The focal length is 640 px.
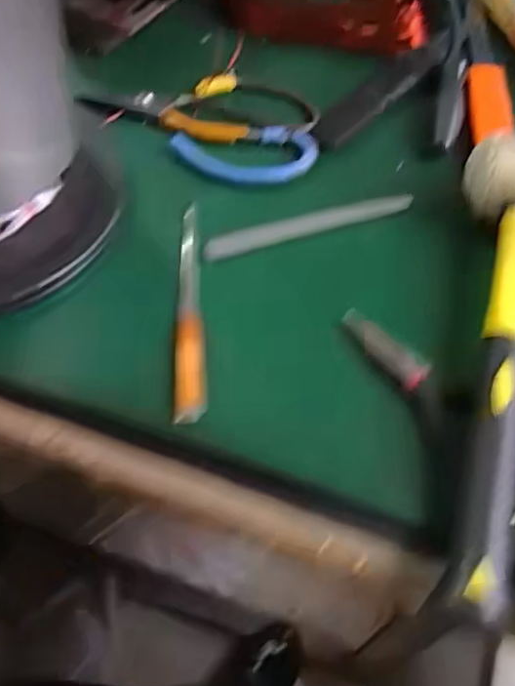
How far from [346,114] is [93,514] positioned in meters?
0.816

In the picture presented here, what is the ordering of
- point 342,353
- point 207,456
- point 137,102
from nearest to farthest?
1. point 207,456
2. point 342,353
3. point 137,102

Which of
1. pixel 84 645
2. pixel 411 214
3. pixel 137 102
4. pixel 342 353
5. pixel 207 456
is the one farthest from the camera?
pixel 84 645

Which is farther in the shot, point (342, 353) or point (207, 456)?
point (342, 353)

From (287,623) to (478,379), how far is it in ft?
2.466

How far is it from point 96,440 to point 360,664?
64.4cm

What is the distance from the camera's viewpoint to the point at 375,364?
0.334m

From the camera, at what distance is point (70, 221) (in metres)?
0.384

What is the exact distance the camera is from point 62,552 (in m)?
1.022

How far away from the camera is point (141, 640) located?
96.9cm

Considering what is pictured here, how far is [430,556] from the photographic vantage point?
0.283 meters

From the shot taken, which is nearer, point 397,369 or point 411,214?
point 397,369

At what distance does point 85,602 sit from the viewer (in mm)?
996

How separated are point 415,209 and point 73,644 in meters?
0.865

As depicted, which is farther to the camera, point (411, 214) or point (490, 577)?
point (411, 214)

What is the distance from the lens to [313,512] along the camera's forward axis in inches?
11.57

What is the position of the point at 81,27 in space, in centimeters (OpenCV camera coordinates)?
(-13.4, -24.0, 48.7)

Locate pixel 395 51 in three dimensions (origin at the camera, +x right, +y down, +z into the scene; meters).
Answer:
(0.110, -0.233, 0.509)

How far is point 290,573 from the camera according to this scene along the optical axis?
1.052m

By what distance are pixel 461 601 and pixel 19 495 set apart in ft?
3.185

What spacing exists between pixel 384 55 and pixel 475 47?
0.110m

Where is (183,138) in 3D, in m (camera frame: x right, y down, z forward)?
(-0.049, -0.138, 0.431)

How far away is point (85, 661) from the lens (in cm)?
95.7
